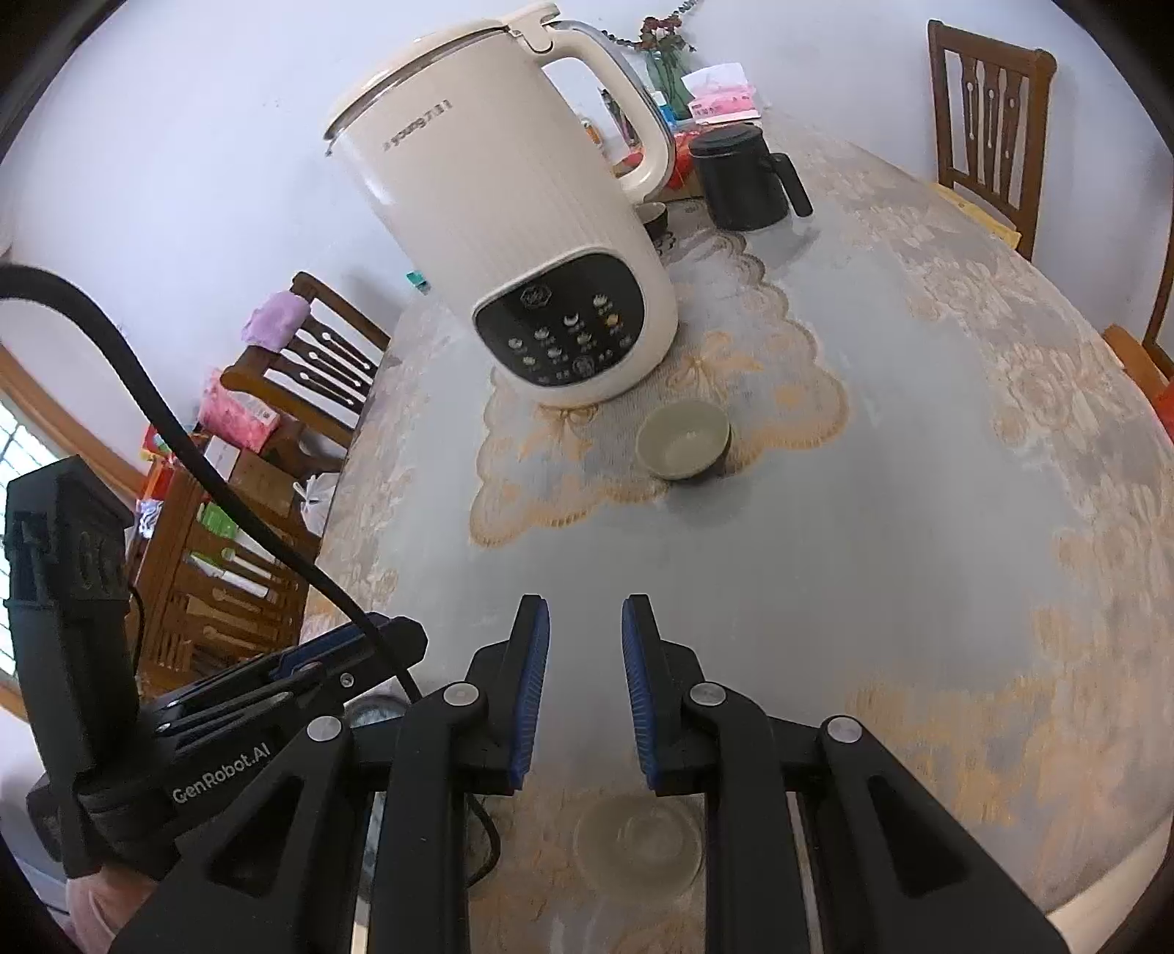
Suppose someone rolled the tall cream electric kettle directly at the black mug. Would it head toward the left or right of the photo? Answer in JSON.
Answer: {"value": "right"}
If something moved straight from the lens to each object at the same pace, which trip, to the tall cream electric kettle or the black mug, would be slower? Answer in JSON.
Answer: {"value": "the black mug"}
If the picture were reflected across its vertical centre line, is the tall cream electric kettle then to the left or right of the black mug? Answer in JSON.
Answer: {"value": "right"}
